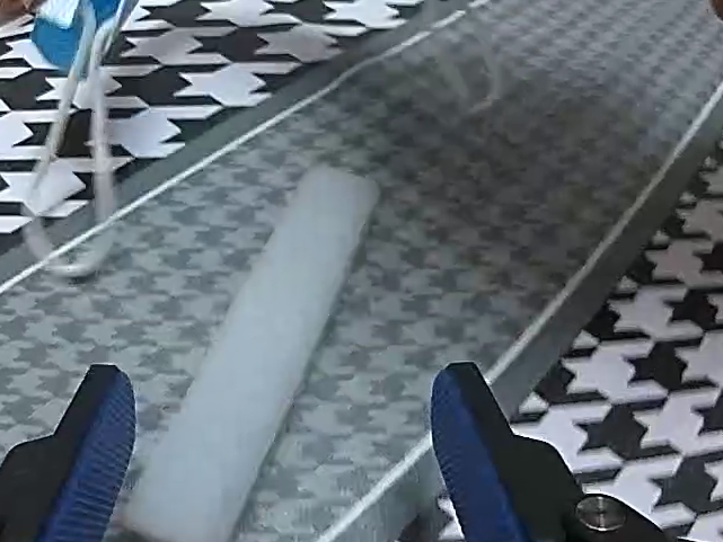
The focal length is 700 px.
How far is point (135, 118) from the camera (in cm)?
22.3
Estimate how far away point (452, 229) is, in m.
0.189
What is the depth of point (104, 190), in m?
0.192
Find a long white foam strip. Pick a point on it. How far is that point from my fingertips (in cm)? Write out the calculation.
Where the fingertips would meet: pixel (279, 378), depth ≈ 13.1 cm
Long white foam strip: pixel (203, 464), depth ≈ 13.2 cm
Ahead = object depth - fingertip depth = 13.2 - 13.1 = 0.1 cm
Right of the fingertips ≈ -1.5 cm
Down from the fingertips ≈ 1.9 cm
Distance = √(ahead² + right² + down²) = √(0.1² + (-1.5)² + 1.9²) = 2.4 cm
